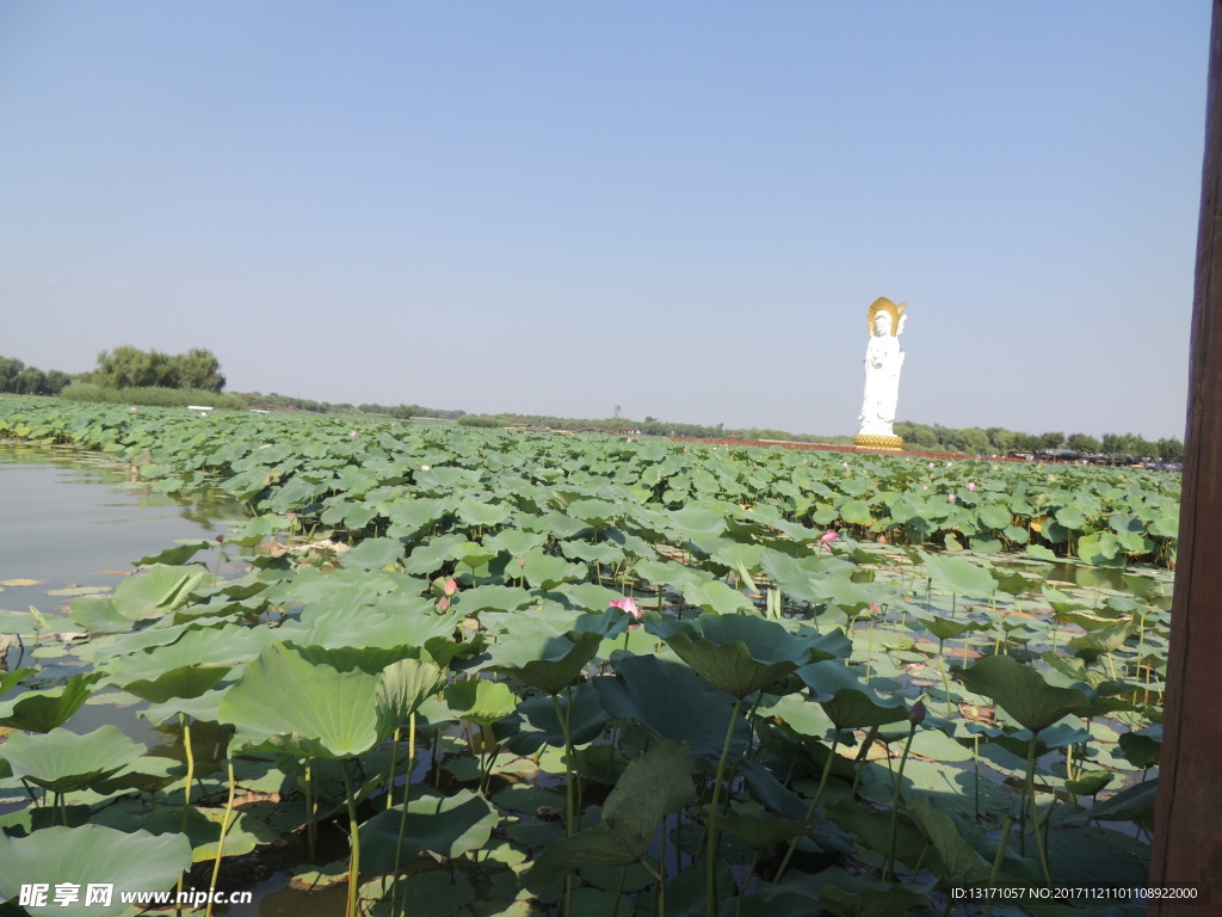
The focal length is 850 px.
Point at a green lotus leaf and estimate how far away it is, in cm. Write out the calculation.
Pixel: (622, 817)
Edges: (536, 892), (691, 758)
Size in pixels = sqrt((691 - 536)^2 + (892 - 758)^2) = 205 px
Real size ≈ 43.6 cm
Depth = focal length * real size / size in pixels = 850 * 43.6 / 205 = 180.8 cm
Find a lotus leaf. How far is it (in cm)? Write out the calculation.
Pixel: (320, 702)
Edges: (217, 712), (430, 693)
Size in pixels = sqrt((430 - 217)^2 + (712 - 693)^2) = 214 px
Real size ≈ 48.3 cm
Depth = focal length * real size / size in pixels = 850 * 48.3 / 214 = 191.8 cm
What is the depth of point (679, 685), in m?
2.379
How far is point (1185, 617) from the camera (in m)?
1.407
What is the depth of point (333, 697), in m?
1.916
